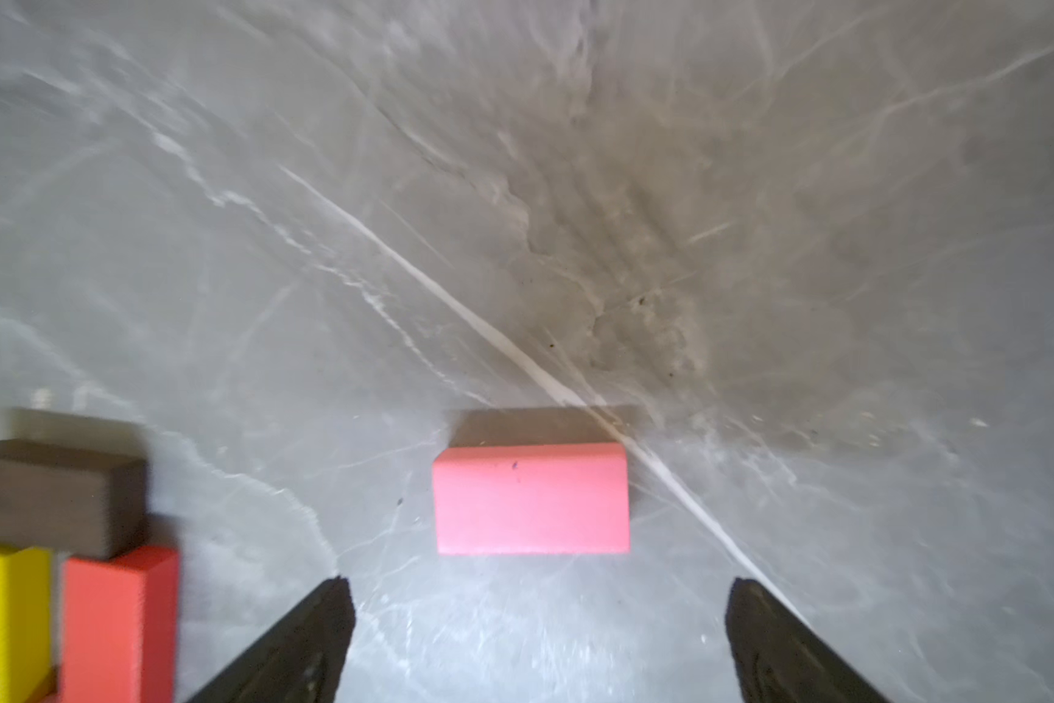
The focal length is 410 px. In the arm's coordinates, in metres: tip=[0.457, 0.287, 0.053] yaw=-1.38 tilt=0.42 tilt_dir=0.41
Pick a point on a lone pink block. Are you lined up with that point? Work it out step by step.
Lone pink block: at (531, 500)
Where the gripper would land: (542, 541)
Gap right in the picture ~ -0.004 m
Gap up in the picture ~ 0.012 m
Picture right, in the arm's axes = (cos(yaw), sin(yaw)) = (cos(-1.38), sin(-1.38)) = (0.190, -0.982)
Picture up, in the arm's axes = (-sin(yaw), cos(yaw)) = (0.982, 0.190)
Move = gap right * picture right + gap up * picture up = -0.004 * (0.190, -0.982) + 0.012 * (0.982, 0.190) = (0.011, 0.006) m
Target = tip + move = (0.457, 0.287) + (0.011, 0.006) = (0.468, 0.293) m
Length of the move = sqrt(0.011**2 + 0.006**2) = 0.013 m
Lined up (within 0.02 m)? 0.013 < 0.02, so yes
